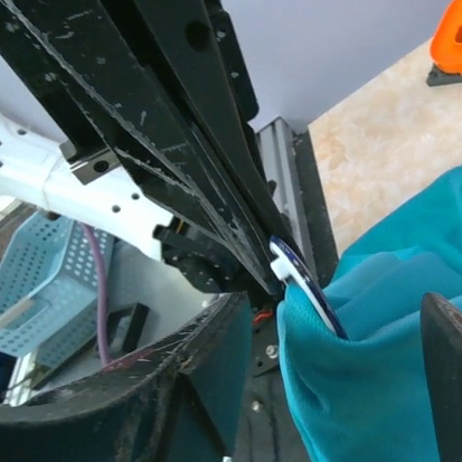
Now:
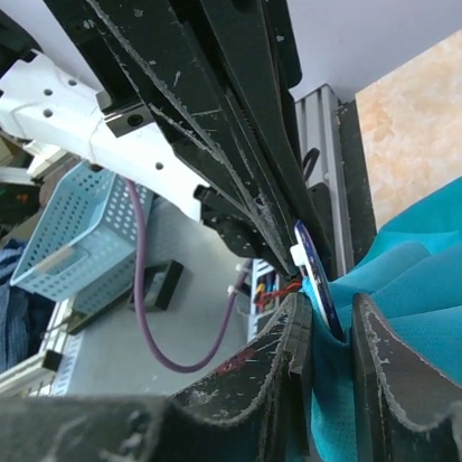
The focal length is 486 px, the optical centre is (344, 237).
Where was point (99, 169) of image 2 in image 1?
[55, 217]
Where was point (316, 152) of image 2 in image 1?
[273, 184]
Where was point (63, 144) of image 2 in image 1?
[15, 194]
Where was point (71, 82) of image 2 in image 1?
[20, 131]
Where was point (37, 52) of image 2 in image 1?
out of view
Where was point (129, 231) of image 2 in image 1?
[90, 277]
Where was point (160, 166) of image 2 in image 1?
[117, 208]
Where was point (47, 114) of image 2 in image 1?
out of view
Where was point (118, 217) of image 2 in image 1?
[78, 264]
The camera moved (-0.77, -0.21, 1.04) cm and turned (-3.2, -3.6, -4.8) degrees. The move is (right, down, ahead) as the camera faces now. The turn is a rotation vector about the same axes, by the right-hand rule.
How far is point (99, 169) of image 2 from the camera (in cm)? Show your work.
Match in image 1: (55, 217)
Lens distortion: small
Without the rotation = (55, 217) rotated by (3.2, 3.6, 4.8) degrees = (97, 169)
Parallax in x = 97 - 99 = -2 px, too small to triangulate
Depth by eye: about 96.8 cm
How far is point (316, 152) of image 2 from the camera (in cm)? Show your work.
Match in image 1: (273, 184)
Lens distortion: small
Without the rotation = (273, 184) rotated by (3.2, 3.6, 4.8) degrees = (309, 152)
Parallax in x = 309 - 316 = -7 px, too small to triangulate
Depth by eye: about 54.4 cm
